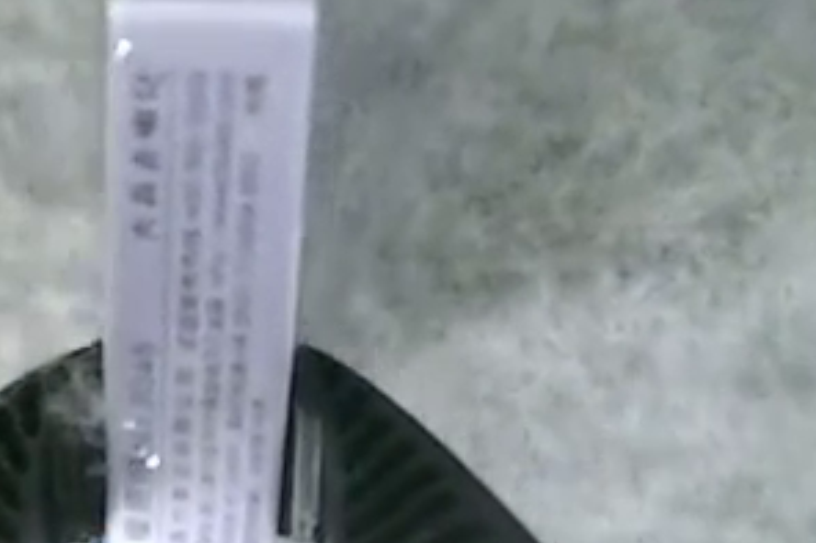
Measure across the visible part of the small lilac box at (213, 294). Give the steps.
Actual size ~ 1.7 cm
Edge pixels: (105, 292), (295, 296)
Apparent size = sqrt((295 - 105)**2 + (296 - 292)**2) = 190 px
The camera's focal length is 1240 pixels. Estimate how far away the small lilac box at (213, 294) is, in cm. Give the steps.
Depth = focal length * actual size / apparent size = 1240 * 1.7 / 190 = 11.1 cm
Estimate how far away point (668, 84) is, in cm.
13.6
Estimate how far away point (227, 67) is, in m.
0.10
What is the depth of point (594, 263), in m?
0.14
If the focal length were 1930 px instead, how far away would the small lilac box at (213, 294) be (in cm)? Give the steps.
Depth = focal length * actual size / apparent size = 1930 * 1.7 / 190 = 17.3 cm
